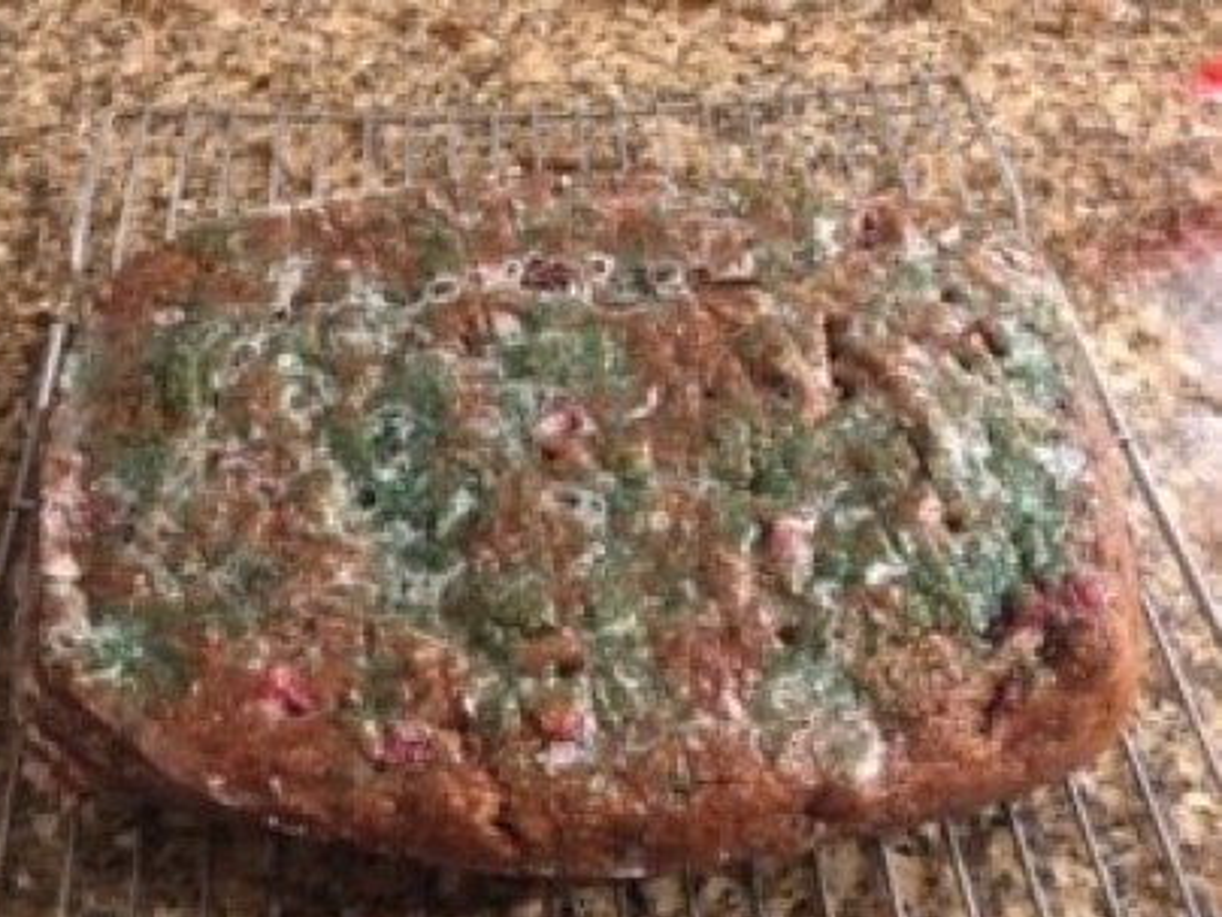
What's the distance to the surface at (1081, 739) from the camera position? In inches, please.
26.4 in
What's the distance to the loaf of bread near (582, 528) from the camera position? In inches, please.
26.9 in
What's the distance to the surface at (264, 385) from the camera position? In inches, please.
28.1 in
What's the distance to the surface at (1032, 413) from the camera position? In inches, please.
28.0 in
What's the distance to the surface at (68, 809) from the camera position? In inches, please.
27.9 in
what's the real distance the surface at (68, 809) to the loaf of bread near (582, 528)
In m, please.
0.126 m
